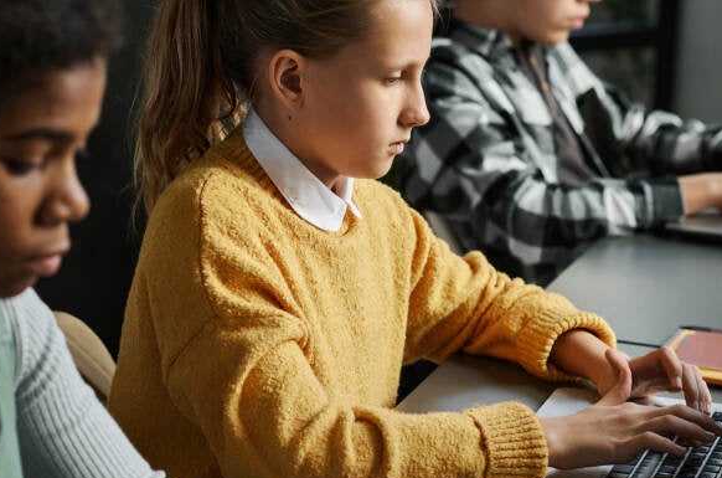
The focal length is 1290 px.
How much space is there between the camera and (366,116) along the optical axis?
1.35m

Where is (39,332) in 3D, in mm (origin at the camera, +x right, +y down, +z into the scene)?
(-254, 73, 1028)

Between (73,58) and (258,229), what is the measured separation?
530mm

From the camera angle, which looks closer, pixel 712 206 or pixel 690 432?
pixel 690 432

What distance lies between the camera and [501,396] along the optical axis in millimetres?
1470

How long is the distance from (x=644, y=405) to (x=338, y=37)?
0.51m

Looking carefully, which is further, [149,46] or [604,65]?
[604,65]

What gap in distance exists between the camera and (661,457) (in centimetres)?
128

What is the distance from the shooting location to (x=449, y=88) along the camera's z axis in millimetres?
2197

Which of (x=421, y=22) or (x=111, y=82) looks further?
(x=111, y=82)

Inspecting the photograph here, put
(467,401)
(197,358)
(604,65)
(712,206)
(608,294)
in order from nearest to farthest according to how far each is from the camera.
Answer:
(197,358) < (467,401) < (608,294) < (712,206) < (604,65)

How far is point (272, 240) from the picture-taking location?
4.32 ft

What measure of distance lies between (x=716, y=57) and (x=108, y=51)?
3192mm

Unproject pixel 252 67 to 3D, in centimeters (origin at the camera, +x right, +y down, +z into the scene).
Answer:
(-12, -19, 140)

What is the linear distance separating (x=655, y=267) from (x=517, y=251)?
0.82 ft

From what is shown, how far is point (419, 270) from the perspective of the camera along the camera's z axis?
1558 millimetres

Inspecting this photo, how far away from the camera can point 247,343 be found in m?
1.19

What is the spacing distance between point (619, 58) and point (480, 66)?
1697mm

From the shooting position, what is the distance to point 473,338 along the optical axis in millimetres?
1582

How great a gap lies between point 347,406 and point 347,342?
0.19 metres

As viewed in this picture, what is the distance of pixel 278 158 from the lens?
137cm

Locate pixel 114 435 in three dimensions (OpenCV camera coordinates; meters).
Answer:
(-0.21, 0.16, 1.08)

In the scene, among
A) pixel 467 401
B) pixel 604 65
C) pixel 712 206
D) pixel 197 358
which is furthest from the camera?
pixel 604 65
